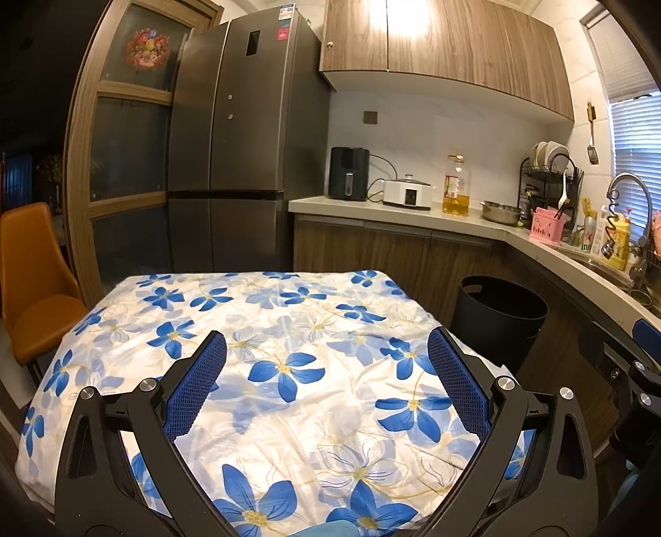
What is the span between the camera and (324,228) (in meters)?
1.113

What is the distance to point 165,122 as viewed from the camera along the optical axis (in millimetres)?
1065

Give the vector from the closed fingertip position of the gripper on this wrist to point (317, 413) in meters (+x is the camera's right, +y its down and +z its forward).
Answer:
(-0.012, 0.146, 0.134)

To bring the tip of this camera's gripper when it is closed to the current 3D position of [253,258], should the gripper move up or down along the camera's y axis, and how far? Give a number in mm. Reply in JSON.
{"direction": "up", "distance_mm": 54}

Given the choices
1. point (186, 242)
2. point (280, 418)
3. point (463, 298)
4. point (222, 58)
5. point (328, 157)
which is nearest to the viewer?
point (280, 418)

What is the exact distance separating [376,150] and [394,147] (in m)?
0.118

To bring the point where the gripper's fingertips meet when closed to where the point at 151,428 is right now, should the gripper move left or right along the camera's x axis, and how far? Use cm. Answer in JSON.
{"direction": "left", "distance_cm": 4.9}

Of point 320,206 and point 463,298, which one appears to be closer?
point 463,298

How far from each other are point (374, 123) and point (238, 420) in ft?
5.363

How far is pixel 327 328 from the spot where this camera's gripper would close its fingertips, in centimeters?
30.9

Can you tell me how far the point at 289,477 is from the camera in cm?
17.8

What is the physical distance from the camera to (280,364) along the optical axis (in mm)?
336

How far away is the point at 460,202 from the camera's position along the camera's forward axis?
121.0cm

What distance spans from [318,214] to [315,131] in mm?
532

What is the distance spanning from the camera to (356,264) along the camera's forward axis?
1.123 metres

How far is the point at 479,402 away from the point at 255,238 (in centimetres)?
108.1

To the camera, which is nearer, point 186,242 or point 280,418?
point 280,418

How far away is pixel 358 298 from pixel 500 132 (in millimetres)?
1518

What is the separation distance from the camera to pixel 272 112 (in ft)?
2.885

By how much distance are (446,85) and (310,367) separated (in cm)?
146.3

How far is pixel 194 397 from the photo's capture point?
0.076 metres

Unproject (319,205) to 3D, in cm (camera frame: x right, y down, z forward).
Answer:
(-3.4, -25.1, 107.3)

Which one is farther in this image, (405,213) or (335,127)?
(335,127)

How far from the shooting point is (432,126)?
1315 millimetres

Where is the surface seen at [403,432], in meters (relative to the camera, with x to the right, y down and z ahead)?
(0.092, 0.205, 0.244)

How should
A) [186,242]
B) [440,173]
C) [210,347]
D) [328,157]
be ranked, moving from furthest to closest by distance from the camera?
1. [328,157]
2. [440,173]
3. [186,242]
4. [210,347]

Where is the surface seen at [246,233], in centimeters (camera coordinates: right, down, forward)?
(-36.2, -13.3, 107.2)
